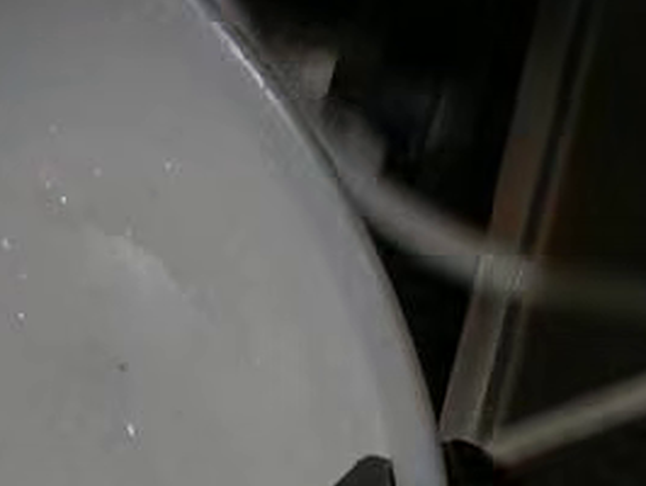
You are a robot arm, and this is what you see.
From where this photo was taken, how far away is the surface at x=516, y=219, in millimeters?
around 398 mm
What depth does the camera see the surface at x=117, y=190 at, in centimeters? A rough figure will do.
around 13 cm
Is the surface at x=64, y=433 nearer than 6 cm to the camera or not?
no
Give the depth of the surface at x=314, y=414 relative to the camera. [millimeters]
around 116 mm
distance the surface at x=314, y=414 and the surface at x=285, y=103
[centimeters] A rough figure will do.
around 5 cm
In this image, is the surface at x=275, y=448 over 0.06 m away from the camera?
yes
